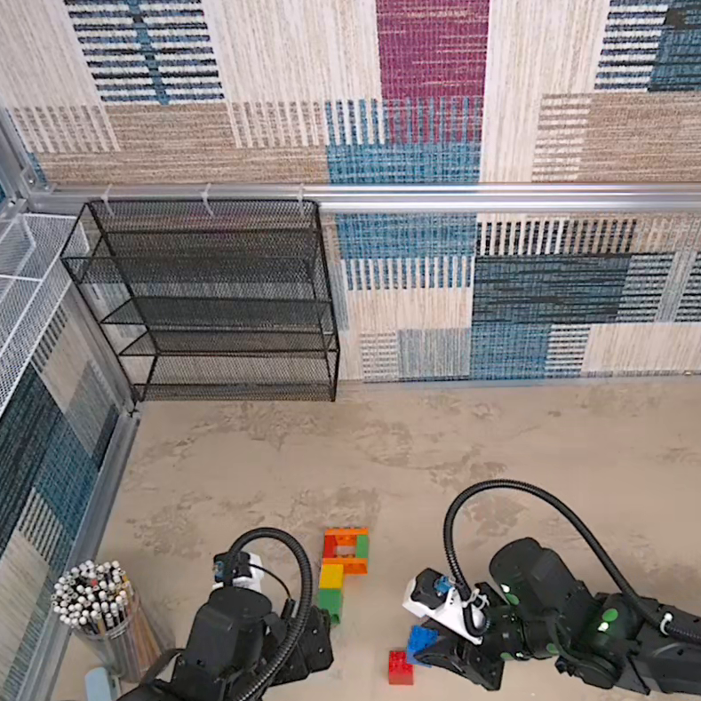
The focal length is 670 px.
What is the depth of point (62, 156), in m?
0.924
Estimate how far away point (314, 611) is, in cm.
71.3
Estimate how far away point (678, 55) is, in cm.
83.9
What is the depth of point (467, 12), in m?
0.794
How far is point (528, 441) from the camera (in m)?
1.161
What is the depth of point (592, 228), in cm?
104.2
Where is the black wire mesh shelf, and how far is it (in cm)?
(199, 299), 112.0 cm
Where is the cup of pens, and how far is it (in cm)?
(98, 599), 76.7 cm
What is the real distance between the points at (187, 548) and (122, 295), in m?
0.425
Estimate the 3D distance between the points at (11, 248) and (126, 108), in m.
0.239
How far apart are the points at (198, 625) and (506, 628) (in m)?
0.305
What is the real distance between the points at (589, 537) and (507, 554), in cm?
8.5
